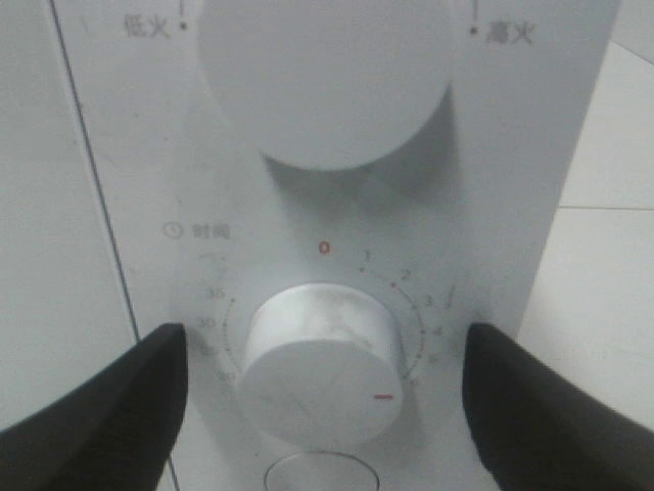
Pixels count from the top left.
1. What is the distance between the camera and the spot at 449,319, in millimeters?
It's about 120 mm away.
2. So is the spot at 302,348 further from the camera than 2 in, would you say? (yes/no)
yes
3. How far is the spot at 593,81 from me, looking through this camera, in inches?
It's roughly 3.5 in from the lens.
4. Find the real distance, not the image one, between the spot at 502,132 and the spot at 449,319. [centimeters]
The distance is about 4.7 cm.
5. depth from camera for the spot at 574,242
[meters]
The camera is 0.362 m from the spot at 574,242.
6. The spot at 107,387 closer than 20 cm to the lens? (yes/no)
yes
